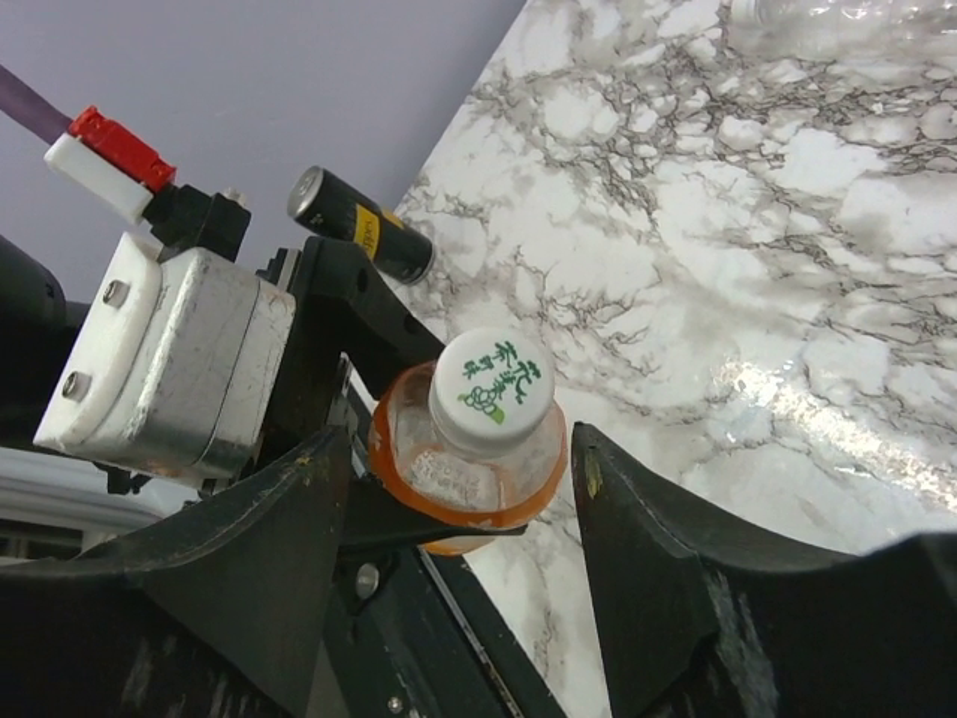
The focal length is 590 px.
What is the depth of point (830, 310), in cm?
32.2
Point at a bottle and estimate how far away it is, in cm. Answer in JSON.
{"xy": [467, 440], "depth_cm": 14.1}
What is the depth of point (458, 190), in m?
0.632
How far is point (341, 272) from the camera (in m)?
0.180
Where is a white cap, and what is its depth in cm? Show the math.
Location: (494, 382)
Edge pixels: (478, 455), (506, 329)
Size in pixels = √((506 - 478)² + (455 - 329)²) = 129 px
True size ≈ 3.2 cm
Distance = focal length × true size / size in pixels = 590 × 3.2 / 129 = 14.6 cm
